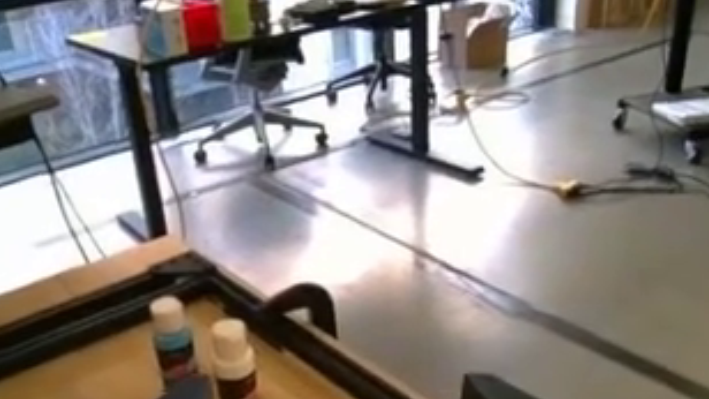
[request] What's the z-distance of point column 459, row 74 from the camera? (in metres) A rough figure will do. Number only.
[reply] 4.7
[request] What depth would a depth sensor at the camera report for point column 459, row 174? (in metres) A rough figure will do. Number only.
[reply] 3.4
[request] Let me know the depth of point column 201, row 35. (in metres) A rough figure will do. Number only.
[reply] 2.5
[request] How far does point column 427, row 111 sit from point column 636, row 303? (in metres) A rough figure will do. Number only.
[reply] 1.5
